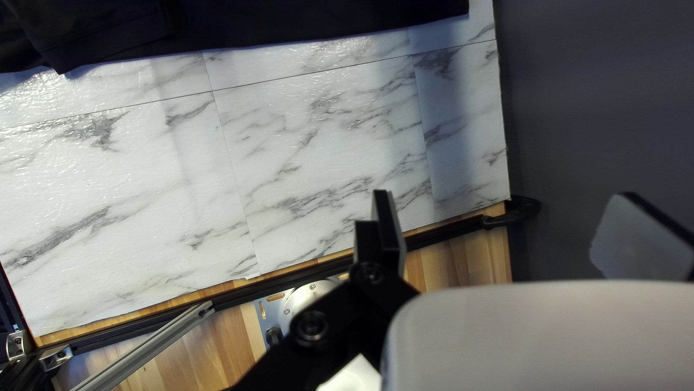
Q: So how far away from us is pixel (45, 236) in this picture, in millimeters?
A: roughly 492 mm
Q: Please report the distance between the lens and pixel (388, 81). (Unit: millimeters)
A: roughly 588 mm
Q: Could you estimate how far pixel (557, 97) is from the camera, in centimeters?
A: roughly 59.1 cm
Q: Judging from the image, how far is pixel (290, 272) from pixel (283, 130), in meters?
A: roughly 0.219 m
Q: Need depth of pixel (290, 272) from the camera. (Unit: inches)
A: roughly 23.4 in
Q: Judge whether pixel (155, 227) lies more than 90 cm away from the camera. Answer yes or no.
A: no
